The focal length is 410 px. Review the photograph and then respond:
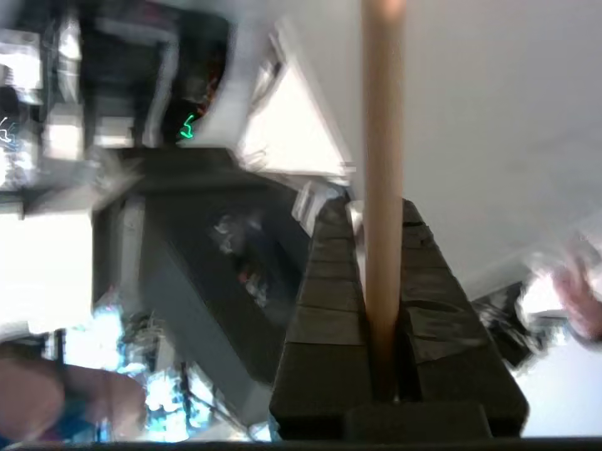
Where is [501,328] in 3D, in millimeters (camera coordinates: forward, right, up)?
(531, 270, -139)

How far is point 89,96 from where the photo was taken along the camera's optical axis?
70.9 cm

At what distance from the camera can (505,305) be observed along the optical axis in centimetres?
53.9

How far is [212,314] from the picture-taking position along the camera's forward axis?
331 mm

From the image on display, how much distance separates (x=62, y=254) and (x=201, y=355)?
16.1 centimetres

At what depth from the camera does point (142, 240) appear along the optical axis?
42.1 cm

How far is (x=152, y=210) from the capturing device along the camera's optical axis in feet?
1.342

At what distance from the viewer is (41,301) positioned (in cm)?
40.6

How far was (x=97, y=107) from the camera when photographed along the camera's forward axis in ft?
2.393

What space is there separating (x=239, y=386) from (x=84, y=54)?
0.591m

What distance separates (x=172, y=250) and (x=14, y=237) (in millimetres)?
127

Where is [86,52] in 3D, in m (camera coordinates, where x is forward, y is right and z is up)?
(0.653, -0.332, 0.269)

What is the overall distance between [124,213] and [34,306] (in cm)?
12.4

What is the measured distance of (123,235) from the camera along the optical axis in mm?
416

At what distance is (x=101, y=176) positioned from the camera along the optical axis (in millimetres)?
425

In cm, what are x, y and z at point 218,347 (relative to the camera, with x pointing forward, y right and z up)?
(33.0, -6.6, -9.8)
